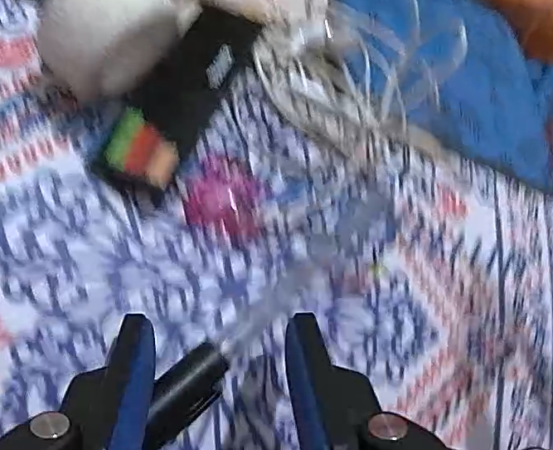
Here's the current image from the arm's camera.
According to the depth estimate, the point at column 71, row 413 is 8.1 cm from the camera.
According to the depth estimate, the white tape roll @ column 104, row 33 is 11.8 cm from the camera.
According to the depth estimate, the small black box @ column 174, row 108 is 14.4 cm from the camera.
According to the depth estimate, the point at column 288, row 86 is 17.3 cm from the camera.
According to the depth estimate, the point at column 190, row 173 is 14.9 cm from the camera.
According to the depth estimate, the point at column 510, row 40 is 26.8 cm from the camera.
